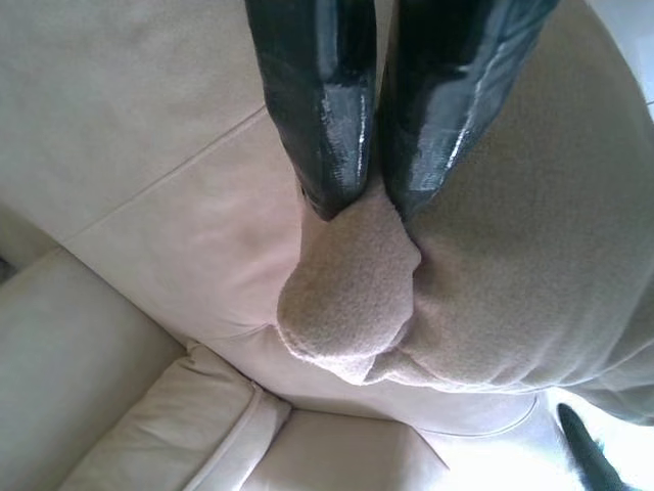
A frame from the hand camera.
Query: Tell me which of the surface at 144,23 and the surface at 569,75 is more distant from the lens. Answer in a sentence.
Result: The more distant is the surface at 144,23.
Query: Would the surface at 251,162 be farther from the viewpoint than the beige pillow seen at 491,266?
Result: Yes
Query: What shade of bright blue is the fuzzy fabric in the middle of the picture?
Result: It is beige, not blue.
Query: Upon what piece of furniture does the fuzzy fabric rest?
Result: The fuzzy fabric rests on a sofa.
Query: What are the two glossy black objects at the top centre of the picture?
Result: The gripper's fingers
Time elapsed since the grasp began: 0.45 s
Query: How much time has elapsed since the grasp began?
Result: 0.45 seconds
